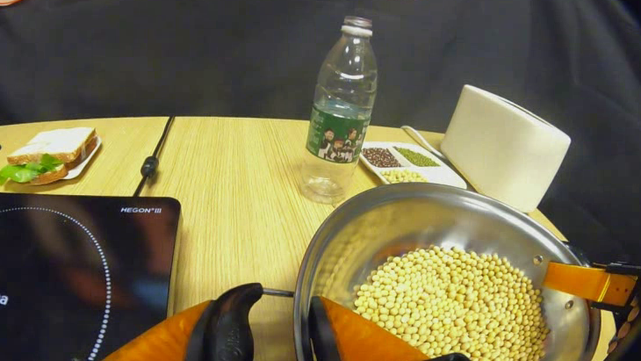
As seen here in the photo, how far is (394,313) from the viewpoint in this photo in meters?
0.181

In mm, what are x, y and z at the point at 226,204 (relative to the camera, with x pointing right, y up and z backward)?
(-98, -29, -284)

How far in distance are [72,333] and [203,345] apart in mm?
89

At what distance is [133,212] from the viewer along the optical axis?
18.1 centimetres

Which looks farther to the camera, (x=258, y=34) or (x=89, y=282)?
(x=258, y=34)

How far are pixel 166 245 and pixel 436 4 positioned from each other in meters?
0.651

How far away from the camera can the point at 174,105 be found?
1.627 ft

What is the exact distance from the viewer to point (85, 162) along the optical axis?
275 millimetres

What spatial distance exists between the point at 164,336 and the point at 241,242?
156mm

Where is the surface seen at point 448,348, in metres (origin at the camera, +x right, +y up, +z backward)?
(0.102, -0.134, -0.154)

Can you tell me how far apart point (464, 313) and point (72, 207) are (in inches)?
13.40

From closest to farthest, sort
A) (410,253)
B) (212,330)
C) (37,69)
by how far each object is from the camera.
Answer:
(212,330) < (410,253) < (37,69)

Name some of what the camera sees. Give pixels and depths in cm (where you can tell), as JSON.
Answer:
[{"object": "white appliance", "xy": [506, 146]}, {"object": "wooden table", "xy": [234, 212], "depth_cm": 27.6}, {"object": "plastic bottle", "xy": [342, 115]}, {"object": "cable", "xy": [150, 163]}, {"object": "sandwich plate", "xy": [45, 155], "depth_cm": 21.9}, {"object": "steel pot", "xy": [435, 198], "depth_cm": 24.9}]

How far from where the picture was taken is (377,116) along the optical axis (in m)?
0.583

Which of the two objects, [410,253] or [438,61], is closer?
[410,253]

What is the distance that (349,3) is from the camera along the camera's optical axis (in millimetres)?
431

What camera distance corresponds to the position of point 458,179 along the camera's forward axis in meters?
0.421

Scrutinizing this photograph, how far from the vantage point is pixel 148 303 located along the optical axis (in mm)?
124
